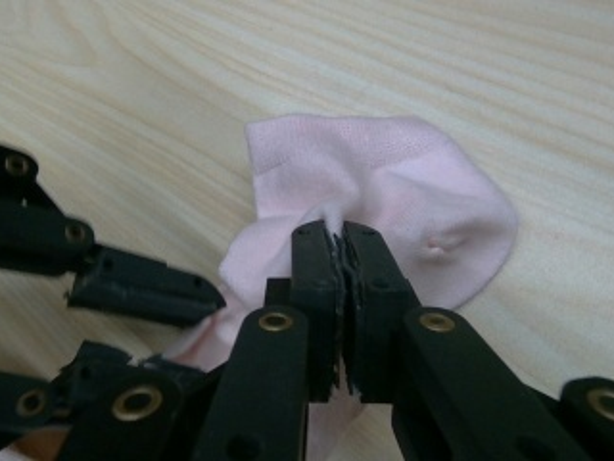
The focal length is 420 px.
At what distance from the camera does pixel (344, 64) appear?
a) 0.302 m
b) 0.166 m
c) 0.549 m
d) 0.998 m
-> b
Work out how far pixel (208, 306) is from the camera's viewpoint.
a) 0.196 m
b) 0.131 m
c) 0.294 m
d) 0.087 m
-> b
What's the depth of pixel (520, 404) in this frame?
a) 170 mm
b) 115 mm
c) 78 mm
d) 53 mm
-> d
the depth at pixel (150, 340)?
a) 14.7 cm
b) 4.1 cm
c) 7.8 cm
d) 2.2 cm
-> a
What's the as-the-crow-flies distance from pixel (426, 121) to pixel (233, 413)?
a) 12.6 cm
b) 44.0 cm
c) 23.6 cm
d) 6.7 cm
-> a
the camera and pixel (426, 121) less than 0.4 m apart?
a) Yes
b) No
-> a
